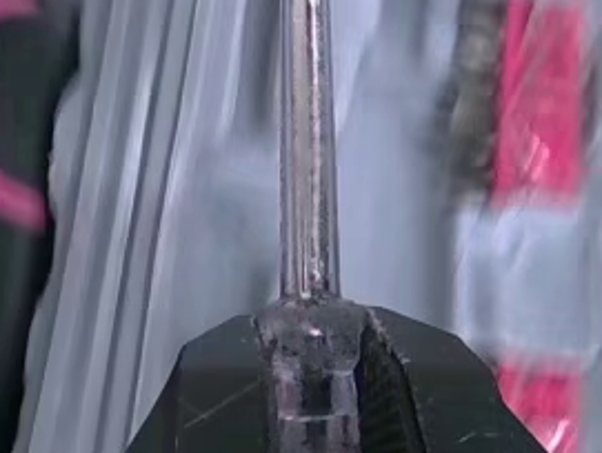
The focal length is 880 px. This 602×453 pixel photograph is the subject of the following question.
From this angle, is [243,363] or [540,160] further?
[540,160]

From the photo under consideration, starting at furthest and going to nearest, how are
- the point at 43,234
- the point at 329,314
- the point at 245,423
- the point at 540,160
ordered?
1. the point at 540,160
2. the point at 43,234
3. the point at 329,314
4. the point at 245,423

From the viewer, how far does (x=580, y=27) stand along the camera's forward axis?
0.656 feet

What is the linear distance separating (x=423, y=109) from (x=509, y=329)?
0.158ft

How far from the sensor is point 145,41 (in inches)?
6.79

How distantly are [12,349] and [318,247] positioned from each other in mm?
70

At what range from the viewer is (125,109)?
0.17 m

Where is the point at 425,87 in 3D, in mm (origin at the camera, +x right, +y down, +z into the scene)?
(25, -29, 187)

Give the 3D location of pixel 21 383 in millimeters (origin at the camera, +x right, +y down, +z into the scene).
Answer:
(-47, 26, 144)

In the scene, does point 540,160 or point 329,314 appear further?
point 540,160

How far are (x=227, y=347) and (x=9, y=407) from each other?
0.07 metres

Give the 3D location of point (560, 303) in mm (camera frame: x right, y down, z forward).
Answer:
(52, 16, 183)

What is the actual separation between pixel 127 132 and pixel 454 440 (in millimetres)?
113

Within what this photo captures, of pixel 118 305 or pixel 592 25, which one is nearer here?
pixel 118 305

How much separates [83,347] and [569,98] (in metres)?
0.11

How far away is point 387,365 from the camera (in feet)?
0.27

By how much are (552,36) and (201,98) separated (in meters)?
0.08

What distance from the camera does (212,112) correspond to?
0.17m

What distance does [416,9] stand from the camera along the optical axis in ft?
0.63

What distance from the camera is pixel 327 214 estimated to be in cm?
10.1

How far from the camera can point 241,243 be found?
6.68 inches

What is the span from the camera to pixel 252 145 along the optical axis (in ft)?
0.58

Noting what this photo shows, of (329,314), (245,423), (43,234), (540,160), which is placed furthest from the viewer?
(540,160)
